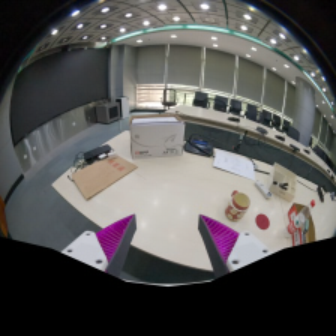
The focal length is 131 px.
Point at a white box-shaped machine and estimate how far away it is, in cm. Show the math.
Pixel: (156, 138)
Opposite edges: (131, 135), (183, 135)
Apparent size = 183 - 131 = 52 px
Real size ≈ 30.6 cm
Depth = focal length × real size / apparent size = 131 × 30.6 / 52 = 77.1 cm
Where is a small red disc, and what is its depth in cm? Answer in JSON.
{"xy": [263, 221], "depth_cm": 44.3}
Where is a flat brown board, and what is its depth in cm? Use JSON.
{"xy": [103, 176], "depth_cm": 64.2}
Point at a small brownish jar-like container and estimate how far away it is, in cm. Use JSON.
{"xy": [239, 204], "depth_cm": 42.5}
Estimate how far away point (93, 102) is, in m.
3.165
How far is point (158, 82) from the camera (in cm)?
438.2
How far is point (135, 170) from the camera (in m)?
0.708
